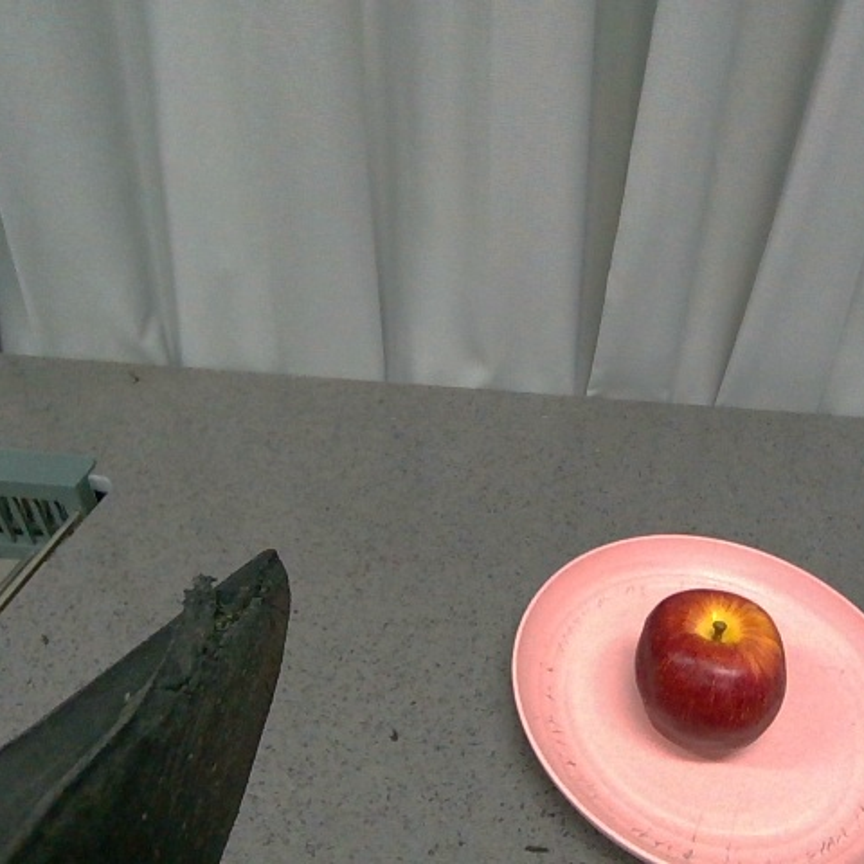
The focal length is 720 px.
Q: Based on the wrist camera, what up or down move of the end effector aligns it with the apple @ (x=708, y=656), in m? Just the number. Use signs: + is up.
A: -0.201
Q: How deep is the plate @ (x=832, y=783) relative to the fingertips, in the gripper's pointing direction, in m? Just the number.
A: 0.154
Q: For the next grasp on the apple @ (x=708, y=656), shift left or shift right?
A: right
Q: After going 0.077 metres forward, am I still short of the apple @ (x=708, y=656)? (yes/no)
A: yes
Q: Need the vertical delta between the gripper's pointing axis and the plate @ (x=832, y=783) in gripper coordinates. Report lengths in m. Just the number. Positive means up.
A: -0.274
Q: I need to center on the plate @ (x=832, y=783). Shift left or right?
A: right
